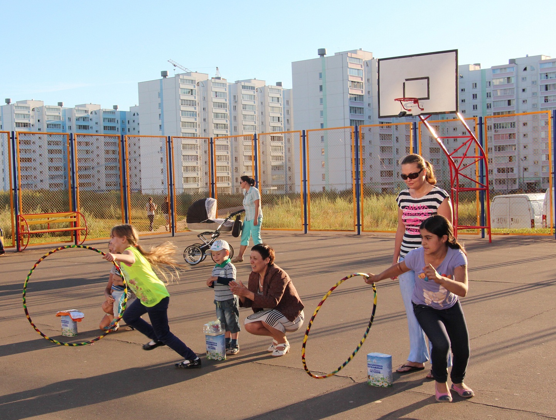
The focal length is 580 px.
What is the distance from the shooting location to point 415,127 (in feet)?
54.1

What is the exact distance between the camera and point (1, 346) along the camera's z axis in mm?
6500

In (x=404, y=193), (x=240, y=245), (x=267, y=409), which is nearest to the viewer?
(x=267, y=409)

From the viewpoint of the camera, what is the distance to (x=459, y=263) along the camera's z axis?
4.34 meters

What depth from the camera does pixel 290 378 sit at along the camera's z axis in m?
5.16

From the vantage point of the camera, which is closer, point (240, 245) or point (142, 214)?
point (240, 245)

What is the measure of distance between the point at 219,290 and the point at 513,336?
10.3 ft

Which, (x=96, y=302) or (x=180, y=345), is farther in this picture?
(x=96, y=302)

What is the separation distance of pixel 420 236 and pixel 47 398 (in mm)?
3494

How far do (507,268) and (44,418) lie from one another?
8499mm

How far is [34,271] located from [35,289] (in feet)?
7.28

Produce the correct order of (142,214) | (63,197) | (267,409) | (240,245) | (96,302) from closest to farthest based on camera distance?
(267,409), (96,302), (240,245), (142,214), (63,197)

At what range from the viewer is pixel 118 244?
229 inches

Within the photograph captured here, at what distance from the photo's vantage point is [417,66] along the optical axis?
47.3 ft

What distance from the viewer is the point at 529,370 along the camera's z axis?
5039 millimetres

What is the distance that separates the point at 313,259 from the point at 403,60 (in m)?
5.75

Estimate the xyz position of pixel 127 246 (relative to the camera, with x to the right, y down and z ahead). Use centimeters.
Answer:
(-152, 37, 585)

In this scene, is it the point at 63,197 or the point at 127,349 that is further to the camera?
the point at 63,197

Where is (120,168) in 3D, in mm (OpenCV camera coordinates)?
(-4889, -1287, 17969)

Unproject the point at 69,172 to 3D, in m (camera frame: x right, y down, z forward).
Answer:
(-6.06, -1.09, 16.86)

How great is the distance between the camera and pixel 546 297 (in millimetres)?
7980

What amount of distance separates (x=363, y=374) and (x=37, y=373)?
309cm

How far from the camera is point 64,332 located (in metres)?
6.83
